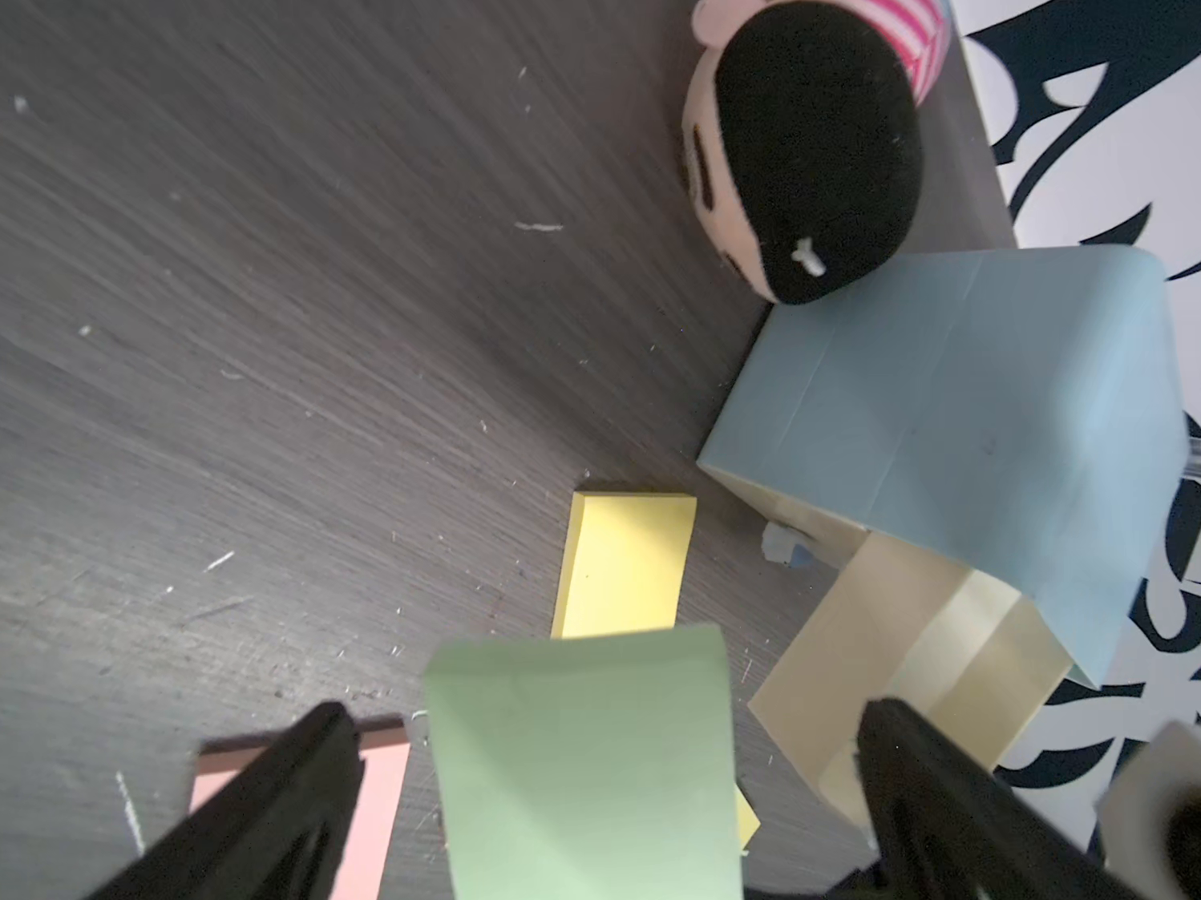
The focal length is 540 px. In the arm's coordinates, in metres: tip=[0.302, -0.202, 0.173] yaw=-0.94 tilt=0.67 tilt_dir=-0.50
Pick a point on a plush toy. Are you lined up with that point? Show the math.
Plush toy: at (818, 68)
Where the gripper would land if it went straight down: (375, 498)
Gap right in the picture ≈ 0.136 m
Gap up in the picture ≈ 0.147 m
Picture right, in the arm's axes = (cos(yaw), sin(yaw)) = (cos(-0.94), sin(-0.94)) = (0.590, -0.808)
Picture up, in the arm's axes = (-sin(yaw), cos(yaw)) = (0.808, 0.590)
Move = gap right × picture right + gap up × picture up = 0.136 × (0.590, -0.808) + 0.147 × (0.808, 0.590) = (0.199, -0.023) m
Goal = tip + move = (0.302, -0.202) + (0.199, -0.023) = (0.501, -0.225) m
Length of the move = √(0.199² + (-0.023)²) = 0.200 m
Lined up (within 0.02 m)? 0.200 ≥ 0.02, so no
